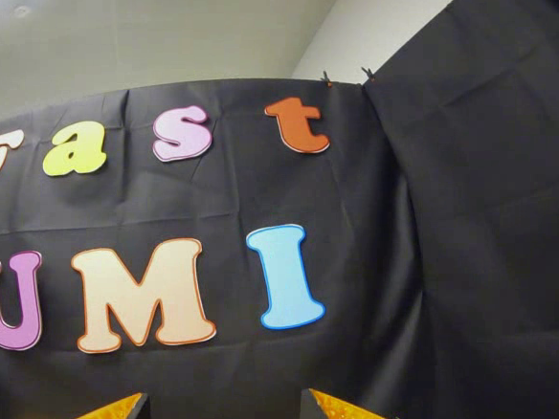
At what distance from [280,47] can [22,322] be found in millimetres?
2697

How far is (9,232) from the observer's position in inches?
25.48

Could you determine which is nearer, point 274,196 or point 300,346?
point 300,346

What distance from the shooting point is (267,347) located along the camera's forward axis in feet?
2.259

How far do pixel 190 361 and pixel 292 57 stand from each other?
106.59 inches

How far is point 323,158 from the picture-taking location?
1.020 m

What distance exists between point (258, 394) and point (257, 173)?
709 millimetres

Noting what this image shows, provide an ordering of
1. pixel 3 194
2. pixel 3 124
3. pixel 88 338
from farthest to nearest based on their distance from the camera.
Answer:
pixel 3 124, pixel 3 194, pixel 88 338

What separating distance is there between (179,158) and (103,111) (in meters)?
0.412

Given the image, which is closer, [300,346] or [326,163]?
[300,346]

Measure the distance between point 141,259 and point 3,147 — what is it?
799mm

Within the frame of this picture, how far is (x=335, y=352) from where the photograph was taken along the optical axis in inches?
28.37

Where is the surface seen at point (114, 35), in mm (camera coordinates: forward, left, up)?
(1679, 1082, 1528)

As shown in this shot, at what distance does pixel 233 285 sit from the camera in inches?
29.39

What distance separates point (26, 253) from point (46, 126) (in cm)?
59.2

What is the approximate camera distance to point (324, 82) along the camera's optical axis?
1.248 m

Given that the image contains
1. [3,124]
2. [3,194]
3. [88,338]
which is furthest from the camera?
[3,124]

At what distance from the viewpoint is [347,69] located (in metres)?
1.802

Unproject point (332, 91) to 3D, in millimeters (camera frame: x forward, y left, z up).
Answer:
(1226, -244, 579)

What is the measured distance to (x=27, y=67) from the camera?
1.539m

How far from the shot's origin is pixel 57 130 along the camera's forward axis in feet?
2.873

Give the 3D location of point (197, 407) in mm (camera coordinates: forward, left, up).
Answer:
(585, 183, -550)

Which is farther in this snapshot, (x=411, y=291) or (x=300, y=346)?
(x=411, y=291)
